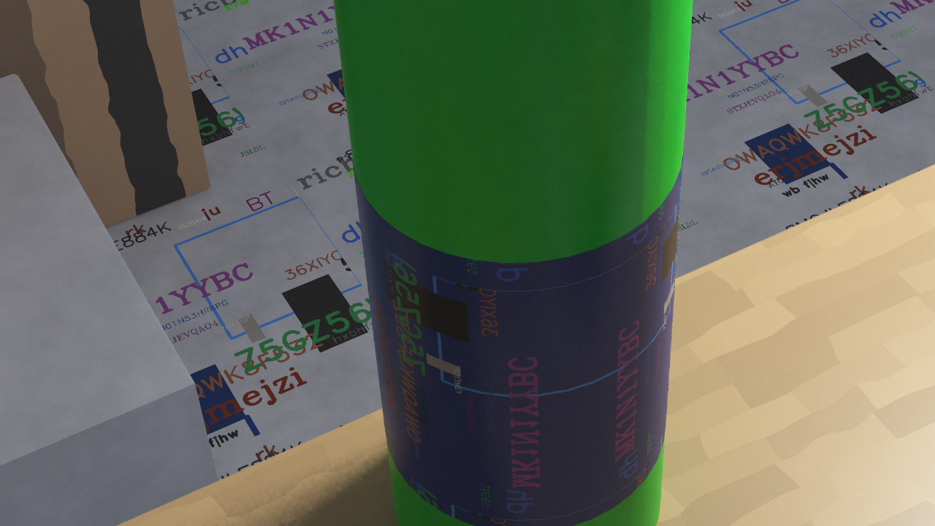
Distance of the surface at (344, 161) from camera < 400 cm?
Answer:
yes
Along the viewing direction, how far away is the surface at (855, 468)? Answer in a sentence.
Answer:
The surface at (855, 468) lies at roughly 57.7 cm from the camera.
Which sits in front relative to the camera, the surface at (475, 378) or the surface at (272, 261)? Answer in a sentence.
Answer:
Of the surface at (475, 378) and the surface at (272, 261), the shallower in depth is the surface at (475, 378).
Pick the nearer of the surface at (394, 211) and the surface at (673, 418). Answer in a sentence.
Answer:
Depth-wise, of the surface at (394, 211) and the surface at (673, 418), the nearer is the surface at (394, 211).
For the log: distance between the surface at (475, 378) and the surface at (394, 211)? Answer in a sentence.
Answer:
The vector from the surface at (475, 378) to the surface at (394, 211) has a length of 5.7 cm.
